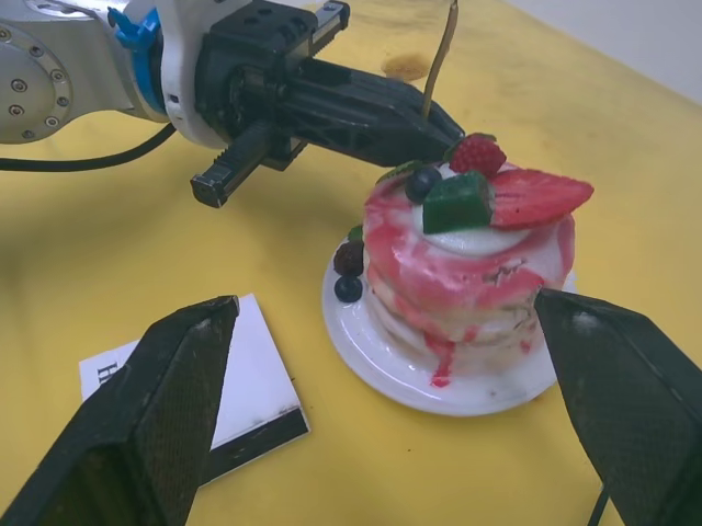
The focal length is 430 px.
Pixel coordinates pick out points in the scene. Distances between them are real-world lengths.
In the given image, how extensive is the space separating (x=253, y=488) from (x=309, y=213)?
0.149 metres

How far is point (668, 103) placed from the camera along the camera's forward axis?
32.7 cm

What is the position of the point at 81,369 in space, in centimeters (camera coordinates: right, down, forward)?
(-12.4, 5.0, 19.6)

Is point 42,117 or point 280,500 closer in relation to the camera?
point 280,500

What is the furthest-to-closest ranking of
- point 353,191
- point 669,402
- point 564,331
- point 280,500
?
point 353,191
point 280,500
point 564,331
point 669,402

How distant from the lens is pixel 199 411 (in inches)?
3.03

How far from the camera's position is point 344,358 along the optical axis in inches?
7.66

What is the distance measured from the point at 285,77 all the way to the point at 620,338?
15.0 centimetres

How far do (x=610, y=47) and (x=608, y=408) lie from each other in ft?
1.434

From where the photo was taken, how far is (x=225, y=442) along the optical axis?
0.571 feet

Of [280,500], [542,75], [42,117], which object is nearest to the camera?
[280,500]

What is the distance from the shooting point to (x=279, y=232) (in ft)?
0.822

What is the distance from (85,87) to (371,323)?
174mm

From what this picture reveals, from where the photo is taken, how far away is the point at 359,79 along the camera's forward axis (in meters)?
0.175

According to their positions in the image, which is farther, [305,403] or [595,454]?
[305,403]

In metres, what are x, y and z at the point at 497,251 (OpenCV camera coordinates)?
(0.049, -0.003, 0.144)

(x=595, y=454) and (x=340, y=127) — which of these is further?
(x=340, y=127)

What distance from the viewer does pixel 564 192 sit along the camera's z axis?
0.458ft

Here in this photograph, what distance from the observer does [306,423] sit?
0.182 m

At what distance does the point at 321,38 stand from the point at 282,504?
0.197 metres

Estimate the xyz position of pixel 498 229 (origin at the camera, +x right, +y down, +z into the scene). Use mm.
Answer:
(49, -11, 145)

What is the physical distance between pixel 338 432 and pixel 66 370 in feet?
0.440

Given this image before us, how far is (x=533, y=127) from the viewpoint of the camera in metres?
0.309
